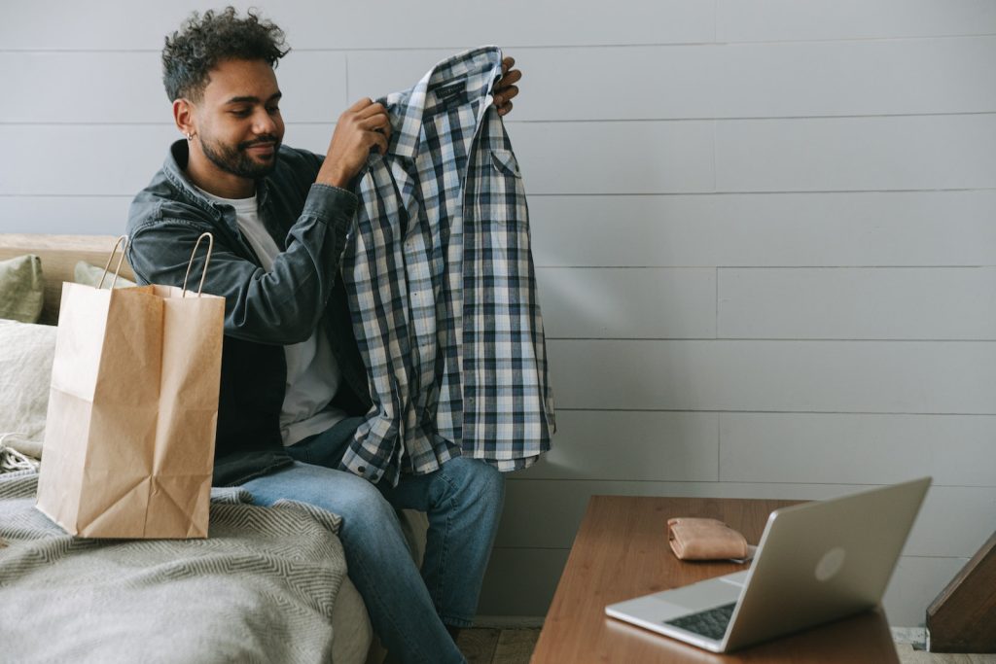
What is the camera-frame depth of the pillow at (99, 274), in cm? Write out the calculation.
Edges: (74, 269), (135, 285)
Physical size parallel to the image plane ≈ 14.1 cm
Size in the image = √((135 - 74)² + (285 - 269)²) = 63 px
Focal length ≈ 960 px
Depth = focal length × physical size / size in the image = 960 × 14.1 / 63 = 214.9 cm
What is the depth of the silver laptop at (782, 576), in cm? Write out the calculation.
Edges: (605, 612), (919, 515)
Physical size parallel to the image plane ≈ 36.8 cm
Size in the image = √((919 - 605)² + (612 - 515)²) = 329 px
Depth = focal length × physical size / size in the image = 960 × 36.8 / 329 = 107.4 cm
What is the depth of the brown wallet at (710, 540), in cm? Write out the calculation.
Edges: (669, 544), (751, 547)
Physical size parallel to the image plane ≈ 11.7 cm
Size in the image = √((751 - 669)² + (547 - 544)²) = 82 px
Depth = focal length × physical size / size in the image = 960 × 11.7 / 82 = 137.0 cm
